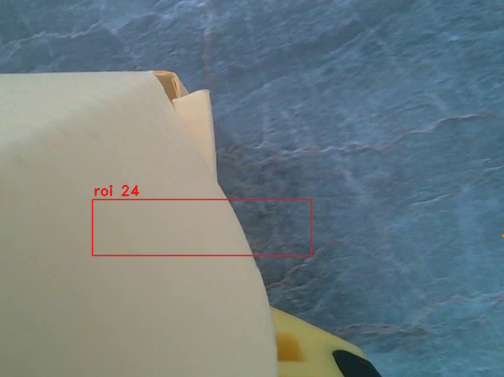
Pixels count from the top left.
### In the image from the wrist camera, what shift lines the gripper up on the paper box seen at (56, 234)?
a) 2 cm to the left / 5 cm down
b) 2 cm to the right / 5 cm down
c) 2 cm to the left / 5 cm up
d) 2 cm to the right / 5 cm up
c)

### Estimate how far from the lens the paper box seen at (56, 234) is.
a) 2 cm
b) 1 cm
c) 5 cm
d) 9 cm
c)

